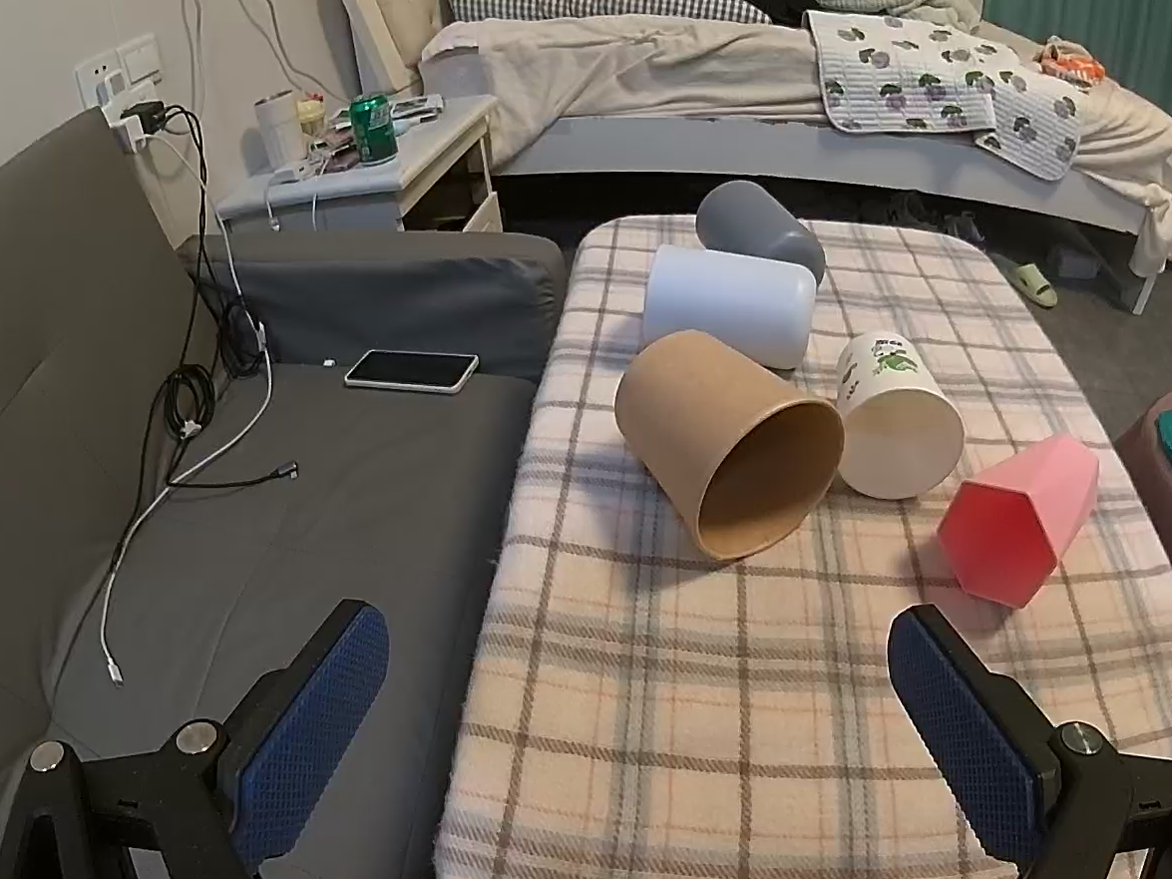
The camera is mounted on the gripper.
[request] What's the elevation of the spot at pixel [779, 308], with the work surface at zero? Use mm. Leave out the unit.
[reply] 52
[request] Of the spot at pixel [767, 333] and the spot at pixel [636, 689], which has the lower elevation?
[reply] spot at pixel [636, 689]
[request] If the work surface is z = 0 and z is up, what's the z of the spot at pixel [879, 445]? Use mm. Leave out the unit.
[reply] 36
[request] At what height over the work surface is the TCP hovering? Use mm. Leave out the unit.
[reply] 135
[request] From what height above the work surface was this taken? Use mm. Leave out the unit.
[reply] 251
